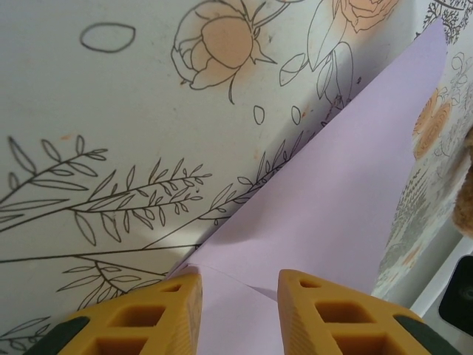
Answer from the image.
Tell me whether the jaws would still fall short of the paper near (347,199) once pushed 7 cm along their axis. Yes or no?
no
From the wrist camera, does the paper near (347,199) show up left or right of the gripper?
right
